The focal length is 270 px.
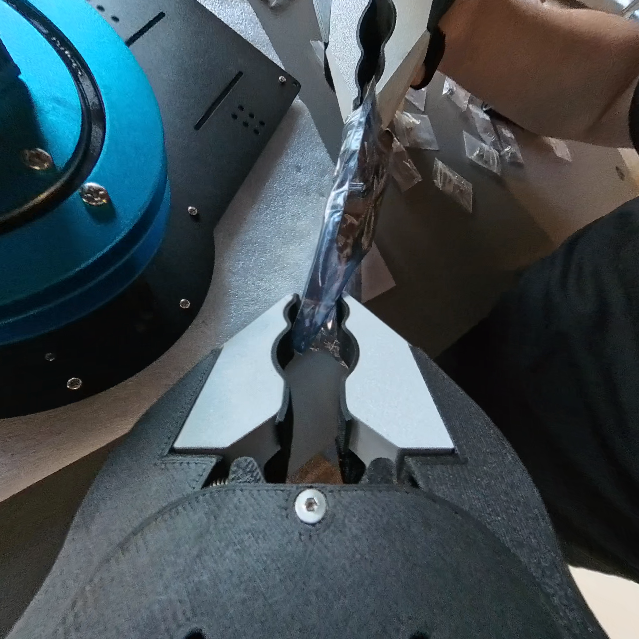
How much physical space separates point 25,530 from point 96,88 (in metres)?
0.17

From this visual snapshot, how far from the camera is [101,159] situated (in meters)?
0.08

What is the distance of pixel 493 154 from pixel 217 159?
35.9 centimetres

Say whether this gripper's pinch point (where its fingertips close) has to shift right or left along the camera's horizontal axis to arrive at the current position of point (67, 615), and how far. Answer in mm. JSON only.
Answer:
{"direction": "left", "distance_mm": 36}

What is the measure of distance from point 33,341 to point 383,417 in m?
0.15

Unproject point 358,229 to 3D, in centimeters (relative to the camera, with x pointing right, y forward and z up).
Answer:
(2.0, 13.4, 4.5)

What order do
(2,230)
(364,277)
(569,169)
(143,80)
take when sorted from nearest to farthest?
(2,230), (143,80), (364,277), (569,169)

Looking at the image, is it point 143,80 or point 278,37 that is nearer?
point 143,80

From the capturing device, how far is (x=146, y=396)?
13.2cm

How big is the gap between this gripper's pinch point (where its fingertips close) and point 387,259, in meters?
0.10

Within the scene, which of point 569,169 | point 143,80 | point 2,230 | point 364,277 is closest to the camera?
point 2,230

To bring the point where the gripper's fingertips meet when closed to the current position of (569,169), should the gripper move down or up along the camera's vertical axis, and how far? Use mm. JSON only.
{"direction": "up", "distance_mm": 243}

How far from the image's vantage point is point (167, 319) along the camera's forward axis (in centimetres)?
13.7

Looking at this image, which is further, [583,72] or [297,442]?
[583,72]

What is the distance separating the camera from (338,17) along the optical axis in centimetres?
16.6

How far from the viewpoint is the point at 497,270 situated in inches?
11.71

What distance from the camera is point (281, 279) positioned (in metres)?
0.18

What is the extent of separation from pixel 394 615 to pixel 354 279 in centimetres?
17.0

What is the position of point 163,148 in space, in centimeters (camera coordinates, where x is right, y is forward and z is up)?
(-5.0, 8.6, 5.5)

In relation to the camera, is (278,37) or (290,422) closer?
(290,422)

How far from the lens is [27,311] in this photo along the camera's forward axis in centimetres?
7.1

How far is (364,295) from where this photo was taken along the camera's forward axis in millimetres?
206

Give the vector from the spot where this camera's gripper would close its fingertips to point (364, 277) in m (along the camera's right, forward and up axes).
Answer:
(0.036, 0.058, 0.019)

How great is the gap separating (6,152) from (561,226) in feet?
1.82

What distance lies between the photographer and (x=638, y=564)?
0.625 feet

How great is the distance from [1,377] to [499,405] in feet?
1.10

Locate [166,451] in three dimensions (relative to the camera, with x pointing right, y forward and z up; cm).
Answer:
(-3.6, 6.4, -3.1)
